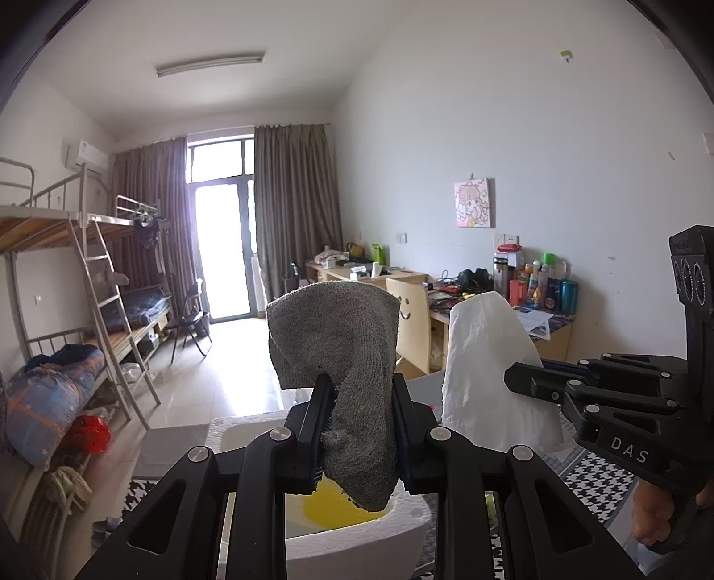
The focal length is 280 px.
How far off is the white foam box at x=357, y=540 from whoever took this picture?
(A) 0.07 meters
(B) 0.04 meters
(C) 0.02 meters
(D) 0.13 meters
(D)
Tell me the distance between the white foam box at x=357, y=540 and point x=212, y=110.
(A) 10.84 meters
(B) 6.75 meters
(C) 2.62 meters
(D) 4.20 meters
(D)
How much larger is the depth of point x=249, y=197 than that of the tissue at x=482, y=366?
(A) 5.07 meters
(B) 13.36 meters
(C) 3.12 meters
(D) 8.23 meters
(C)
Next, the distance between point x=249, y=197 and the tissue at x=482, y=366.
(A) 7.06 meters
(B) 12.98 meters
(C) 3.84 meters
(C)
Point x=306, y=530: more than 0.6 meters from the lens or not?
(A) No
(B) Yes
(A)
